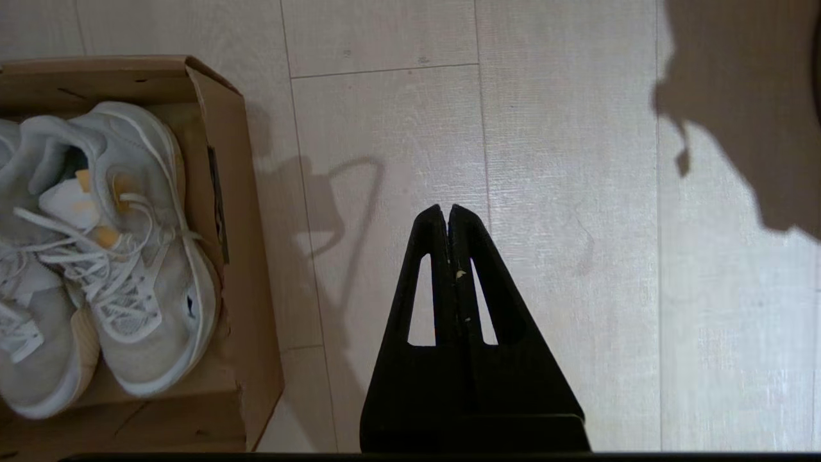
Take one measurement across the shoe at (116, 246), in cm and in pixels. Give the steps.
Actual span ~ 26.3 cm
Endpoints: (78, 116), (160, 391)
Span in the image = sqrt((160 - 78)**2 + (391 - 116)**2) = 287 px
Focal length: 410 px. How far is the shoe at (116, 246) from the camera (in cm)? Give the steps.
Distance from the camera = focal length * actual span / span in the image = 410 * 26.3 / 287 = 37.6 cm
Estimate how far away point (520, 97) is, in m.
0.45
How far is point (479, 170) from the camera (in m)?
0.46
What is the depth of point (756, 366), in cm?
50.3
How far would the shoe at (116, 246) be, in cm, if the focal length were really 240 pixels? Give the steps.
Distance from the camera = focal length * actual span / span in the image = 240 * 26.3 / 287 = 22.0 cm
